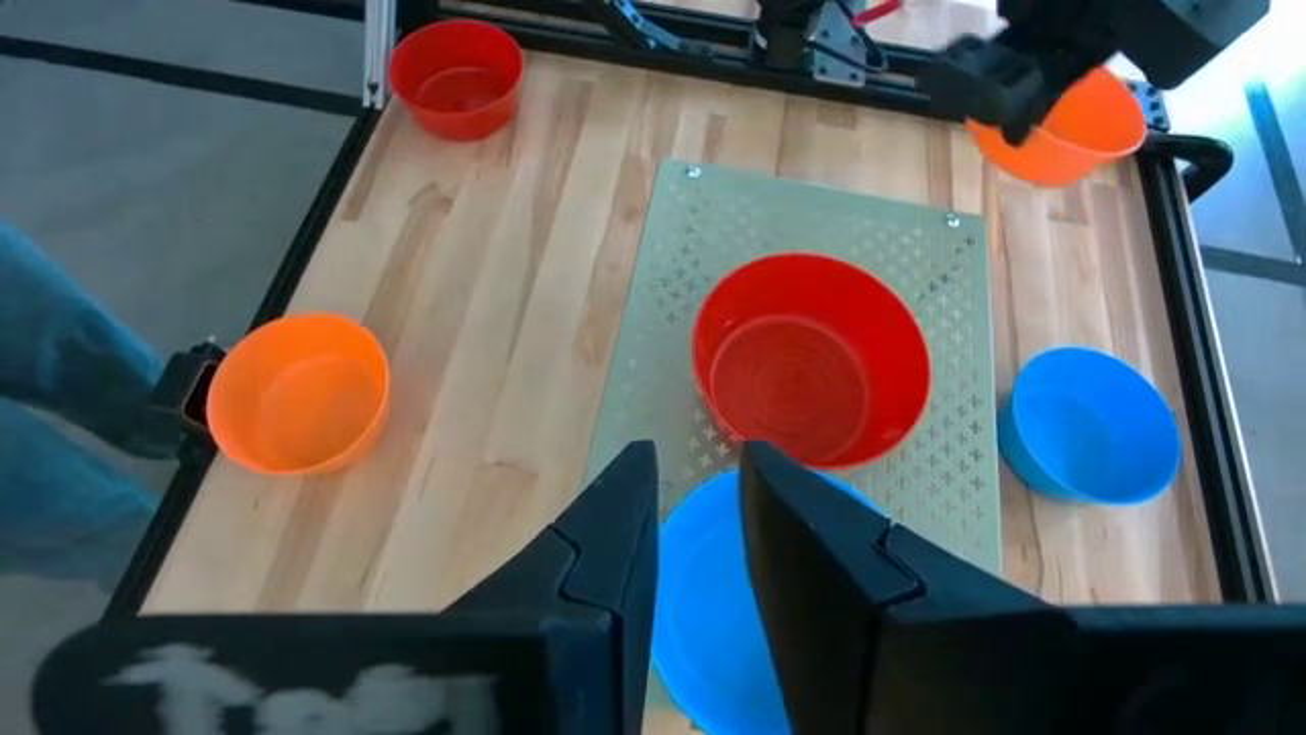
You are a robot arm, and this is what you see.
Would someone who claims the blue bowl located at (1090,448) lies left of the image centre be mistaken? Yes.
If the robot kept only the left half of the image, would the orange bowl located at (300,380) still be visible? Yes.
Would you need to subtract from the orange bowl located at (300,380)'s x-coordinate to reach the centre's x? No.
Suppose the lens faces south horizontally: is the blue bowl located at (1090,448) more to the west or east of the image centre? West.
